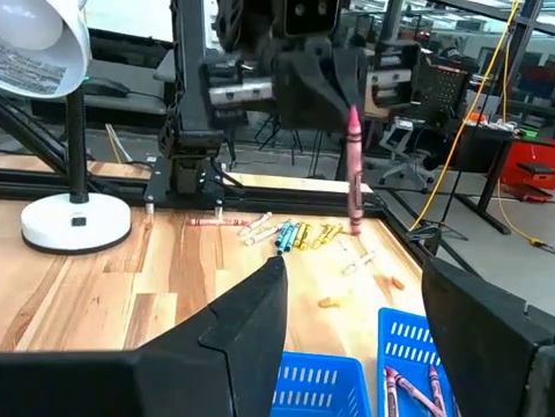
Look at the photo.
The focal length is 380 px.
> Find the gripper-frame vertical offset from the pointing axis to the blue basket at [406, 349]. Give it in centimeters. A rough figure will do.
Move the gripper 23cm down.
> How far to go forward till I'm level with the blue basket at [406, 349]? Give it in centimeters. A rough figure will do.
It's 23cm.
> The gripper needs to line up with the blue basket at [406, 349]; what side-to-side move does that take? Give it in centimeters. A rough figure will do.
Roughly 8cm right.
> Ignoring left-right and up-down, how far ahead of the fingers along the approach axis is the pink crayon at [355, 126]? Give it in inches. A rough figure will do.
About 6in.
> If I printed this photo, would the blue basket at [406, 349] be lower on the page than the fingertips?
Yes.
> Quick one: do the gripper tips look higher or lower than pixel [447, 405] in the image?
In the image, the gripper tips appear higher than pixel [447, 405].
